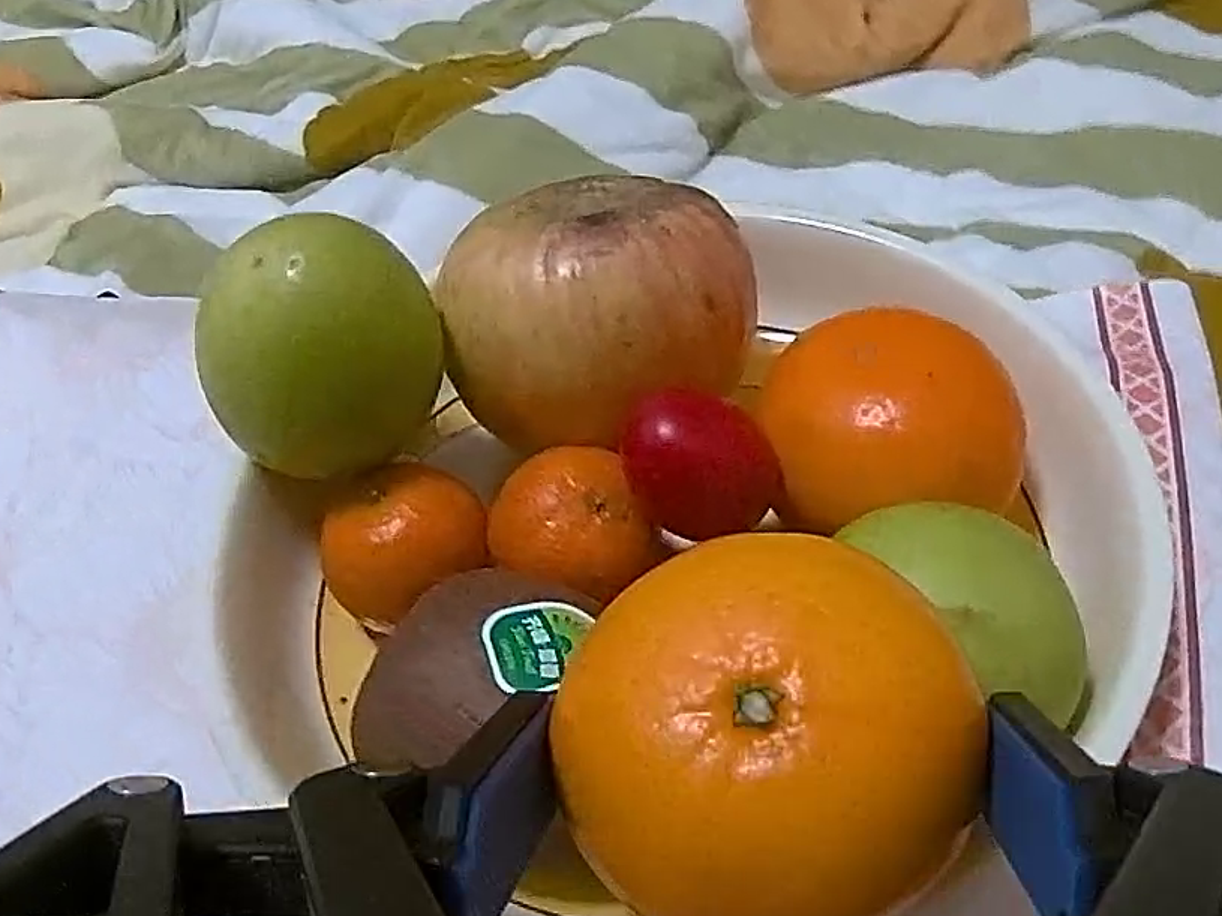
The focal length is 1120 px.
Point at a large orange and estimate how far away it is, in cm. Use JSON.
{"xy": [765, 727], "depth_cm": 11.6}
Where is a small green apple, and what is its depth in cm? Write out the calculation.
Position in the image: (982, 571)
Opposite edges: (904, 504), (1084, 693)
Size in pixels = sqrt((1084 - 904)^2 + (693 - 504)^2) = 261 px
Physical size: about 4.5 cm
Depth = focal length * physical size / size in pixels = 1120 * 4.5 / 261 = 19.3 cm
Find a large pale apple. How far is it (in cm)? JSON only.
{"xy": [591, 294], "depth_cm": 22.1}
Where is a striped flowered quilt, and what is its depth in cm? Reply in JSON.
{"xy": [165, 111], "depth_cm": 73.5}
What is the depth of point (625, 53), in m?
0.701
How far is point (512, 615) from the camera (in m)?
0.187
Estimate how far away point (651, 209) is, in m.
0.234
